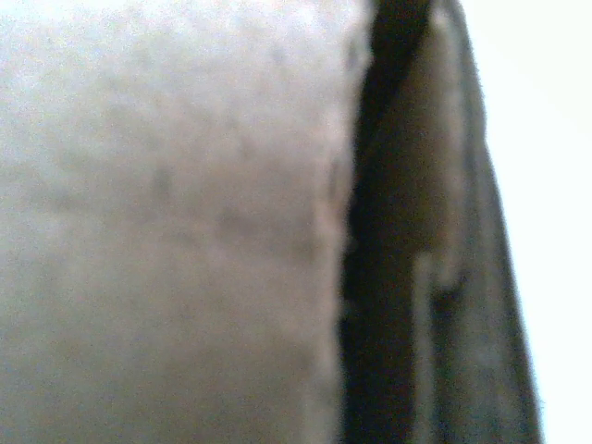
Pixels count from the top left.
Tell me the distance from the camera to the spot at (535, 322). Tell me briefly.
Estimated at 21.6 cm.

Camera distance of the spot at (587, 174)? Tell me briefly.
About 24.9 cm from the camera.

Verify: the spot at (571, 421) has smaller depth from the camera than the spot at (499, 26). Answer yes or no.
yes

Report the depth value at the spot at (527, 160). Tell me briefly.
Roughly 24.3 cm.

